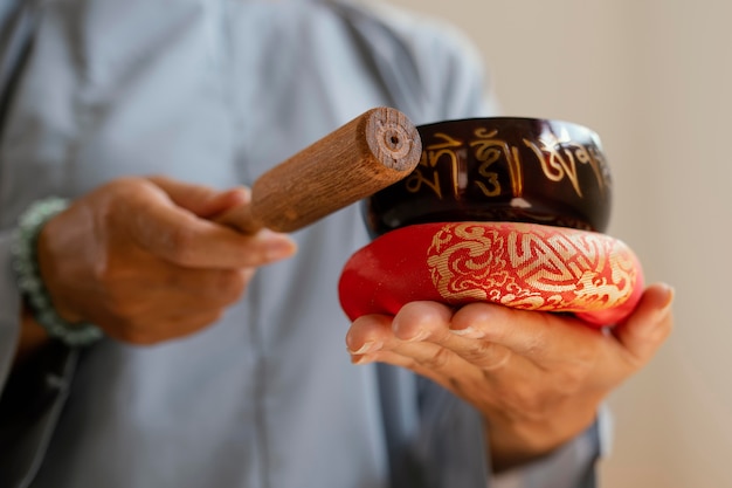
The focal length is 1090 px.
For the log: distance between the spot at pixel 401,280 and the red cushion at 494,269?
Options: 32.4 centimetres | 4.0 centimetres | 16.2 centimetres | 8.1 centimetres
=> 4.0 centimetres
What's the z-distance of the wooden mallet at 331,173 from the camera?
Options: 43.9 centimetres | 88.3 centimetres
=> 43.9 centimetres
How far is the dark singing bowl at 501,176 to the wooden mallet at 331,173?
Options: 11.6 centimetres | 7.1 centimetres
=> 7.1 centimetres
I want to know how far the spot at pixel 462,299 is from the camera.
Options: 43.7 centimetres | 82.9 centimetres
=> 43.7 centimetres
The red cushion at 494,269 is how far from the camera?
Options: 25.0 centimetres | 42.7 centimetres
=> 42.7 centimetres
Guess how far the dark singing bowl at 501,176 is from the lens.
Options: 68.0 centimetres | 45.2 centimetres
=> 45.2 centimetres
